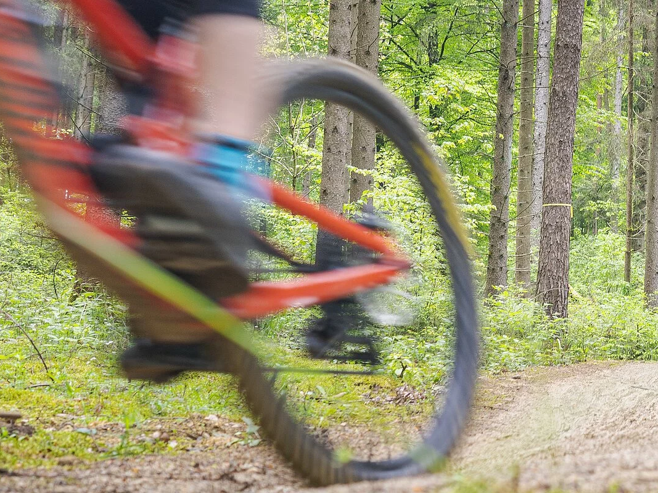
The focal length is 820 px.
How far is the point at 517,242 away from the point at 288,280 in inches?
421

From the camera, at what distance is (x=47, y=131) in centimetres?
220

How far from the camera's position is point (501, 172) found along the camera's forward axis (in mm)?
13094

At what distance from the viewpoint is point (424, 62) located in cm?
2002

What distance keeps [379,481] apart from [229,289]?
32.5 inches

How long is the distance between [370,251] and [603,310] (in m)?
8.62

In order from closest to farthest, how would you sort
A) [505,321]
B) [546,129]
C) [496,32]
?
[505,321] < [546,129] < [496,32]

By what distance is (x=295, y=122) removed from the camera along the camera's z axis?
6.34 meters

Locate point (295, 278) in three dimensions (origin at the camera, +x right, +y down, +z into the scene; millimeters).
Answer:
(-92, 92, 2435)

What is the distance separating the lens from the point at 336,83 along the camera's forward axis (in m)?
2.67

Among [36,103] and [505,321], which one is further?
[505,321]

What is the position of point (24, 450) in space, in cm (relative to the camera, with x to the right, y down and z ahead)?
(-109, 75, 324)

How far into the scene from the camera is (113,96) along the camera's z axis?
2297 millimetres

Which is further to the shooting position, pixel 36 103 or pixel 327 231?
pixel 327 231

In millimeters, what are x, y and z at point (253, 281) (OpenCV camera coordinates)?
(-180, 88, 2101)

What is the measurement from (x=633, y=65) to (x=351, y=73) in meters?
21.4

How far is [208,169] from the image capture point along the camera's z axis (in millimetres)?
1950

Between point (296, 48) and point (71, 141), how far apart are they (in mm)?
15048

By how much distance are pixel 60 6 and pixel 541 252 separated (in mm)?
9917

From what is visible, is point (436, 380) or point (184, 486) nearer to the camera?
point (184, 486)

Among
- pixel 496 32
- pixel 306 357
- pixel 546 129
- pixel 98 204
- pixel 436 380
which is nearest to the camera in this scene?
pixel 98 204

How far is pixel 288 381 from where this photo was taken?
7.64 feet

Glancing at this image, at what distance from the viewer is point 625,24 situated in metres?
22.0
